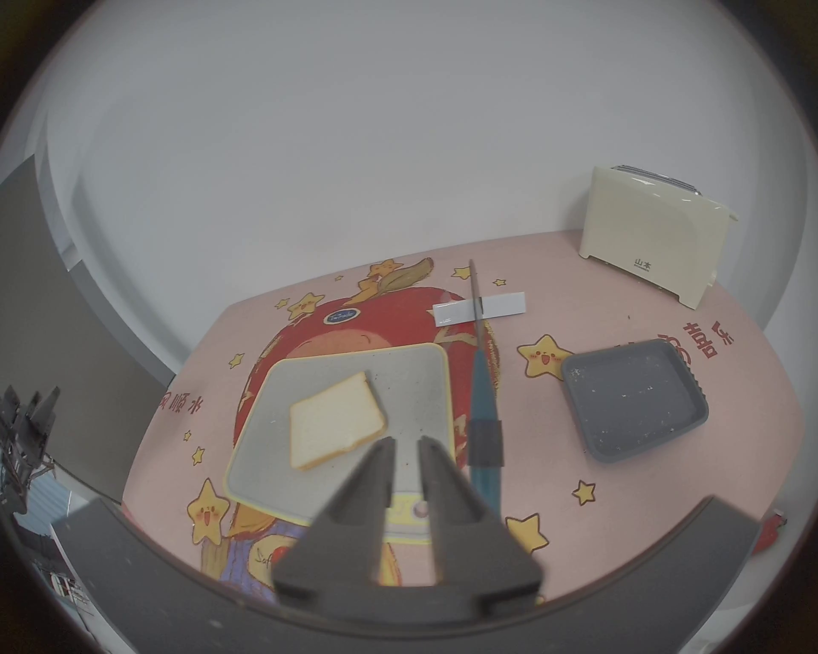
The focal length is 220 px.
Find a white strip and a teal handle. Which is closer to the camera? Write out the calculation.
White strip: at (506, 306), depth ≈ 25.9 cm
Teal handle: at (484, 400), depth ≈ 14.3 cm
Comparison: 14.3 < 25.9
Closer to the camera: teal handle
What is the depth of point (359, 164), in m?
0.338
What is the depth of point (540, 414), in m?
0.173
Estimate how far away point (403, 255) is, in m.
0.462
